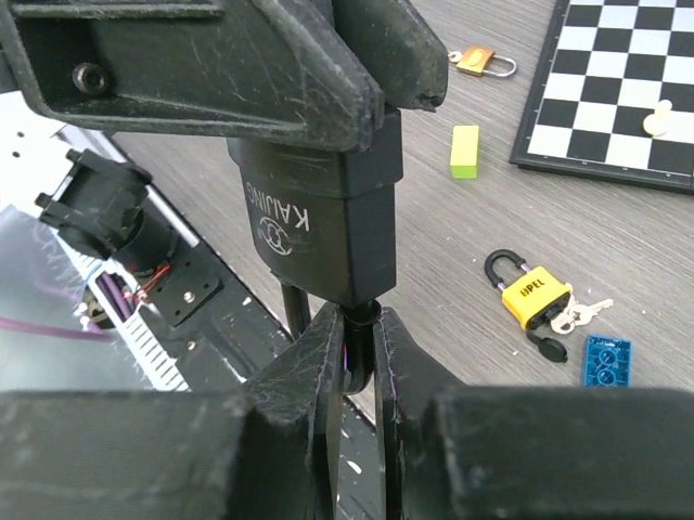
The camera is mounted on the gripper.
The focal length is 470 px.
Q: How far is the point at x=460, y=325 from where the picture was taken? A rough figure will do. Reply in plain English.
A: The depth is 42 centimetres.
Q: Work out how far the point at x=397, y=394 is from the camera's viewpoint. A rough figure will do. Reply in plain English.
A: That's 8 centimetres.
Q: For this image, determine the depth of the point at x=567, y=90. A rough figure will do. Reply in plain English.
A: Depth: 47 centimetres.
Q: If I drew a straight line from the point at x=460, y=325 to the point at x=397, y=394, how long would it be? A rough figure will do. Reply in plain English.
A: Roughly 35 centimetres.
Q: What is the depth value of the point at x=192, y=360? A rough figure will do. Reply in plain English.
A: It's about 47 centimetres away.
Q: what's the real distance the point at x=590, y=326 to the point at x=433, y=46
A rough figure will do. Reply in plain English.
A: 36 centimetres
